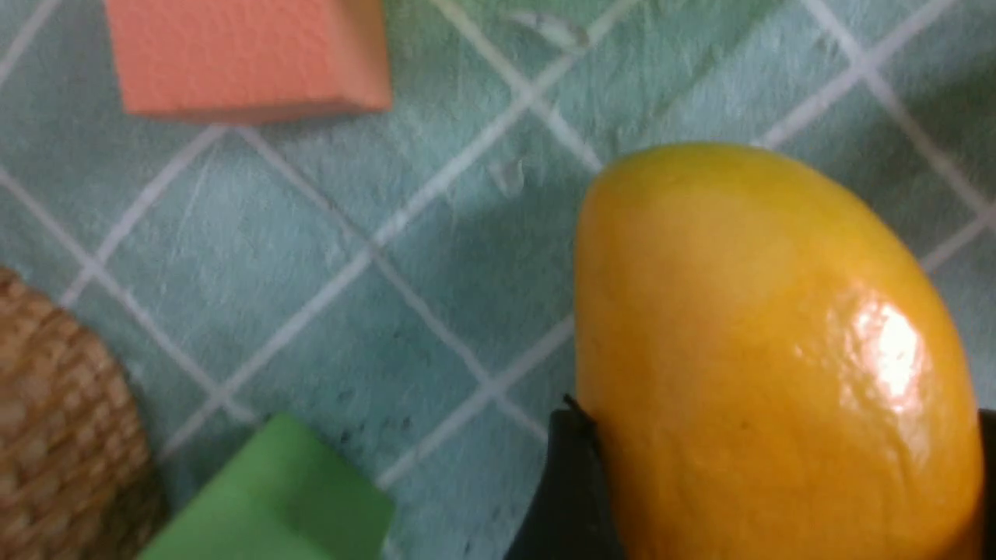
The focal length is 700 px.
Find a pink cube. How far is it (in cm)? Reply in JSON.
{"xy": [248, 58], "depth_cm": 10.9}
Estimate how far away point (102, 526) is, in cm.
14.4
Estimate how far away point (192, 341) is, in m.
0.157
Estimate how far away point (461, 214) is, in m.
0.146
